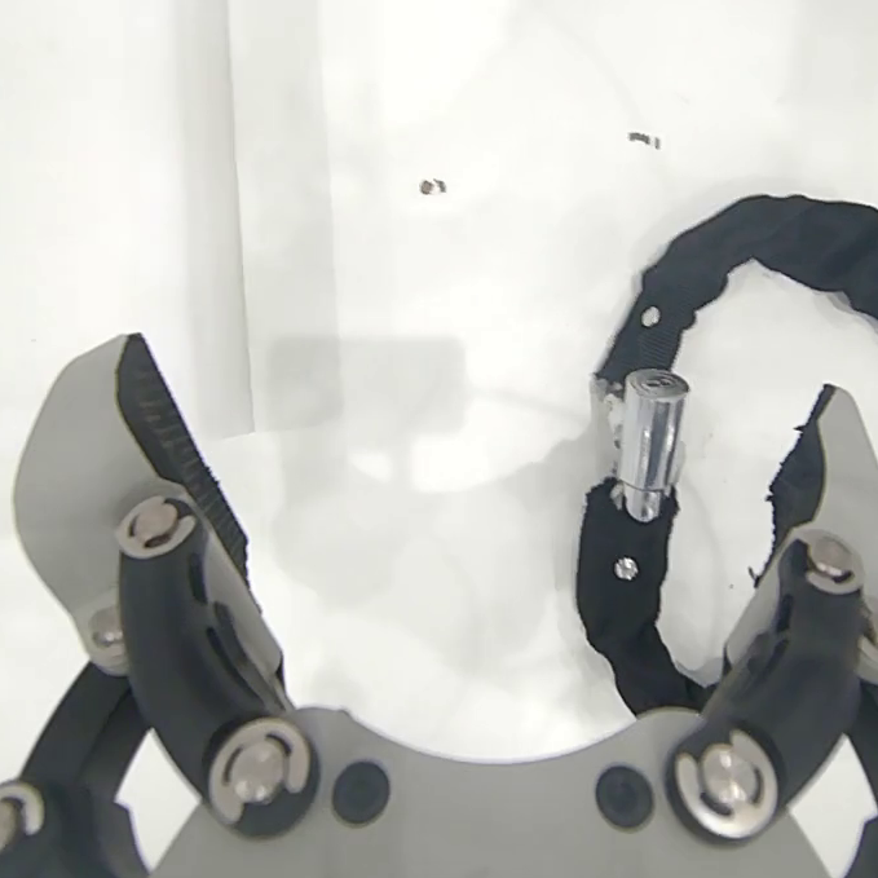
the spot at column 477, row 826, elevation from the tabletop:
17cm
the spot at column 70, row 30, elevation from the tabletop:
3cm
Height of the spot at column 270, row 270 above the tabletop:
0cm
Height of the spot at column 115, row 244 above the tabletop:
3cm
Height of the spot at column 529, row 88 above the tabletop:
0cm
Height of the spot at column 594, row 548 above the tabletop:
2cm
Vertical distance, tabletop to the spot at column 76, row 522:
14cm
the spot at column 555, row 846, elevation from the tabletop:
17cm
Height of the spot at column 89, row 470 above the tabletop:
14cm
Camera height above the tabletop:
22cm
